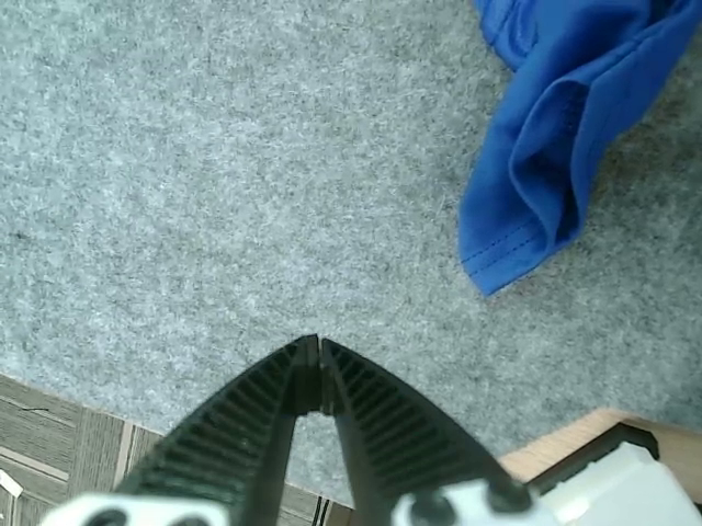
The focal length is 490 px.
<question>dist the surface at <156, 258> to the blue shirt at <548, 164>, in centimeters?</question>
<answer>17 cm</answer>
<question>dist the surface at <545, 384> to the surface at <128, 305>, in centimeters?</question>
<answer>19 cm</answer>
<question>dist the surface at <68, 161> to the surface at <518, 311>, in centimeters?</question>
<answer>21 cm</answer>
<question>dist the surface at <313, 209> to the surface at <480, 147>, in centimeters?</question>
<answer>7 cm</answer>
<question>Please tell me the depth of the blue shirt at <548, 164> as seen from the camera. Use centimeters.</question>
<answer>17 cm</answer>
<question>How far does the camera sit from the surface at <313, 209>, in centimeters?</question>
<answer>21 cm</answer>
